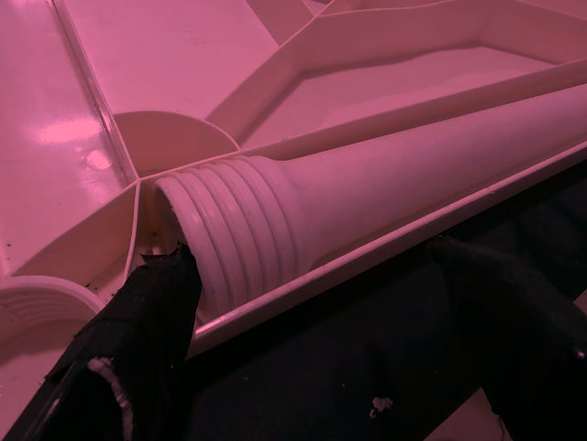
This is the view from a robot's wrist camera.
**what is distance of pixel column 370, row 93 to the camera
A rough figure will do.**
approximately 251 mm

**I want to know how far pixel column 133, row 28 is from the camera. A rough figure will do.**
approximately 234 mm

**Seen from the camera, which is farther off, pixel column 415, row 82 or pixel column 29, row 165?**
pixel column 415, row 82

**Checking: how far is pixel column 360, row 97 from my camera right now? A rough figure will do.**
approximately 246 mm

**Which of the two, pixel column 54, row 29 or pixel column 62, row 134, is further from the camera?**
pixel column 54, row 29

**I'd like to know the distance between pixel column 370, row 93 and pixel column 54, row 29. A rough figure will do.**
approximately 195 mm

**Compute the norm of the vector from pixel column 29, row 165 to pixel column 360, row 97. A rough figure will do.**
approximately 188 mm

